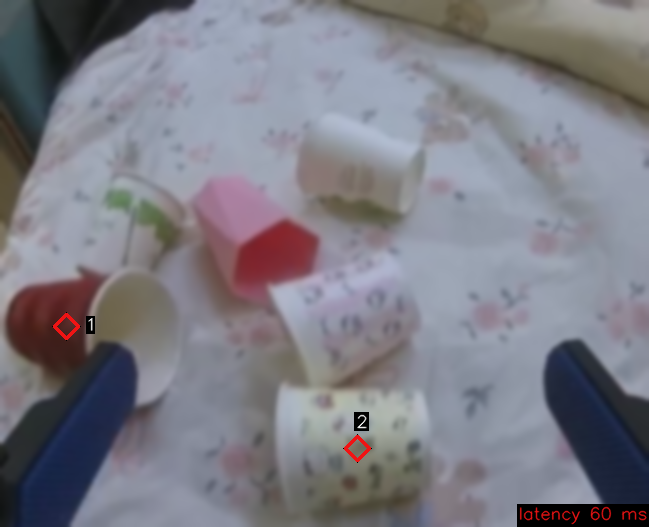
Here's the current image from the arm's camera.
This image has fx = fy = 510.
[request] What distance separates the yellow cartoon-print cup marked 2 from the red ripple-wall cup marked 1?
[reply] I get 0.186 m.
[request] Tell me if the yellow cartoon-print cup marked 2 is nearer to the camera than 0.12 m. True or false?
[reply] false
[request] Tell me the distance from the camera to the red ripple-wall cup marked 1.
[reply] Estimated at 0.278 m.
